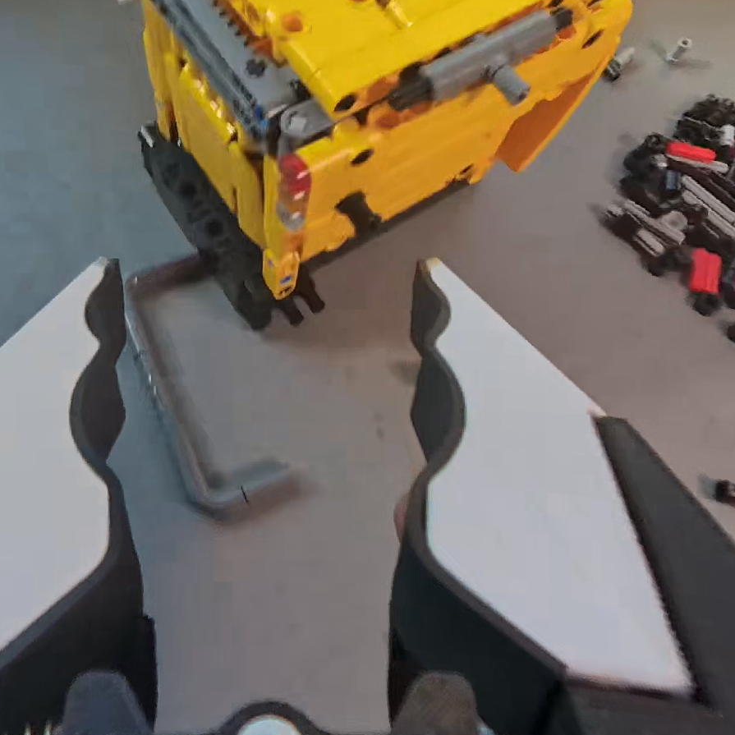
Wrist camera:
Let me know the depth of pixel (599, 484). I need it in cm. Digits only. 8.7
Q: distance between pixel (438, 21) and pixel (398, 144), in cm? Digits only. 2.5
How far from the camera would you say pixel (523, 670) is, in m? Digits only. 0.069
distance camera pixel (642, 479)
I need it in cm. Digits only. 8.8
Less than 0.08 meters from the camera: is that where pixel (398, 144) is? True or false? False
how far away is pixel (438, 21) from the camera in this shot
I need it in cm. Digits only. 13.2
